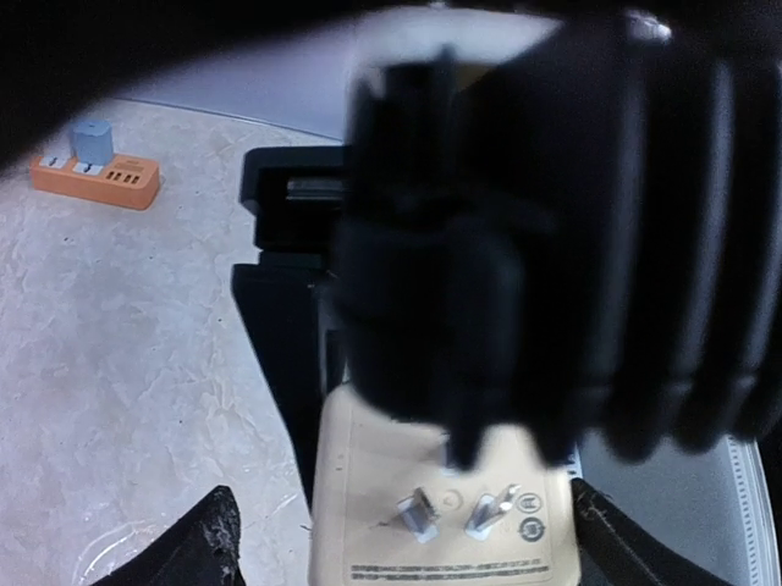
Input: my fingertips and the white power strip at <395, 515>: how far apart, in centimeters? Leave out the unit.
Output: 1.7
